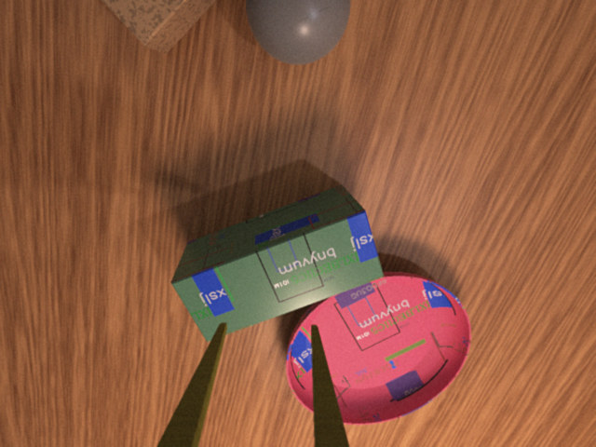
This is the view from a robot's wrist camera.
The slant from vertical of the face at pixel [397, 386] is 59°.
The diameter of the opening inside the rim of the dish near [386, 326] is 0.137 m.
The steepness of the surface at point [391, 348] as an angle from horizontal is 0°.
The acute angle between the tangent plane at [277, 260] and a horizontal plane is 0°.
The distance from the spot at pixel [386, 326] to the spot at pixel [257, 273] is 0.135 m.
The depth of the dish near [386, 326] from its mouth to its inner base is 0.020 m.
